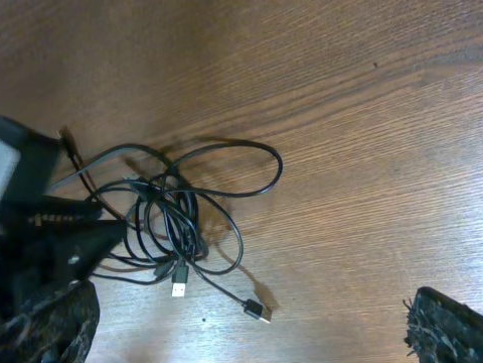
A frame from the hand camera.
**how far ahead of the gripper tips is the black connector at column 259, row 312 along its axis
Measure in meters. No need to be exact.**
Around 0.17 m forward.

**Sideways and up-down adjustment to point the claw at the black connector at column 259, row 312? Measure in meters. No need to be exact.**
Go 0.00 m to the right and 0.18 m down.

